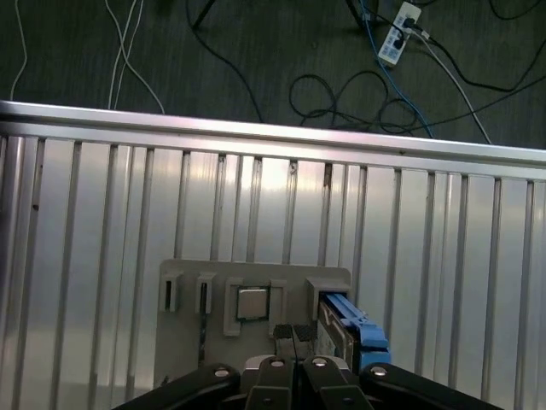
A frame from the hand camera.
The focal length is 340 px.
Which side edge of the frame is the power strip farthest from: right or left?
left
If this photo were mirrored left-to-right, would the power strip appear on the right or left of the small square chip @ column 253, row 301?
left
